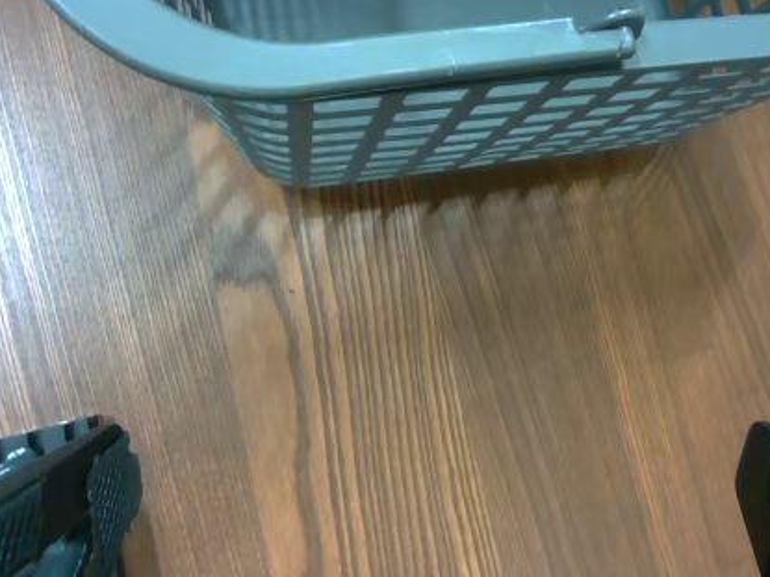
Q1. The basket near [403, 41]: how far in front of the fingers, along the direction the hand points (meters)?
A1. About 0.110 meters.

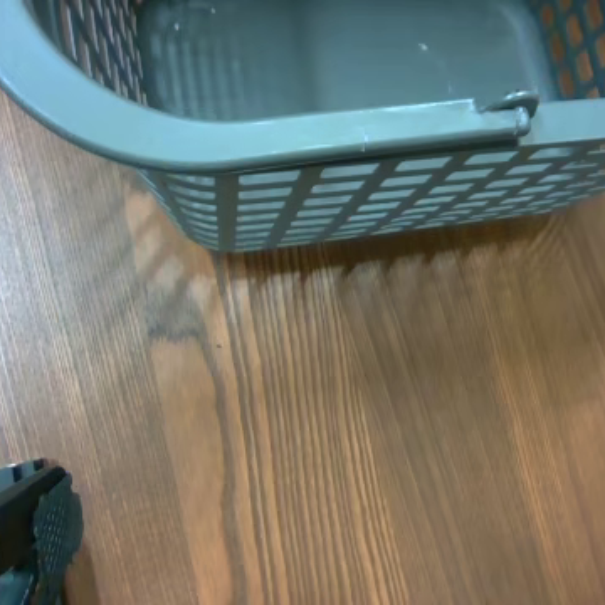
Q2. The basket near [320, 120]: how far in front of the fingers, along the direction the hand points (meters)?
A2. About 0.110 meters.

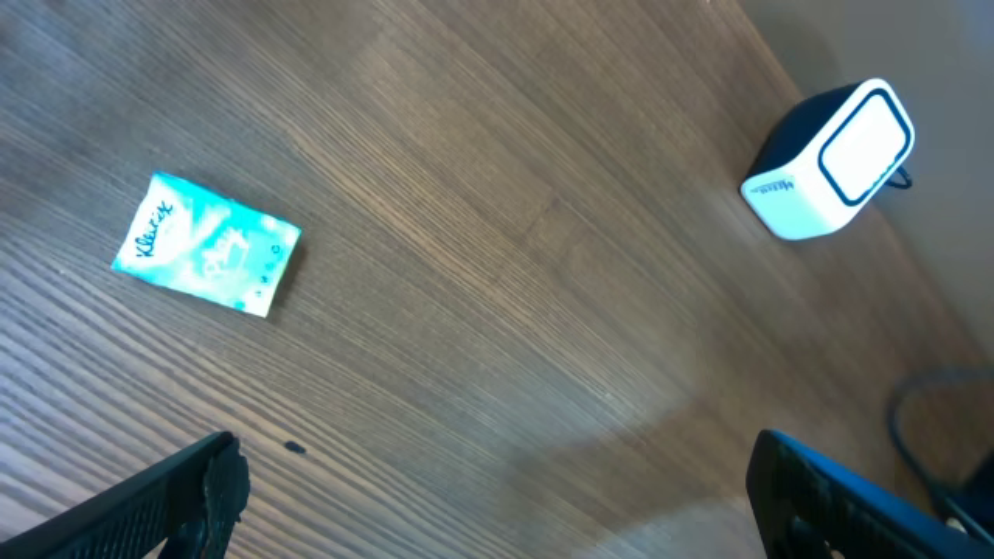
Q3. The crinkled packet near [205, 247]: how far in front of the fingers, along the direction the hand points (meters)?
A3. About 0.162 meters.

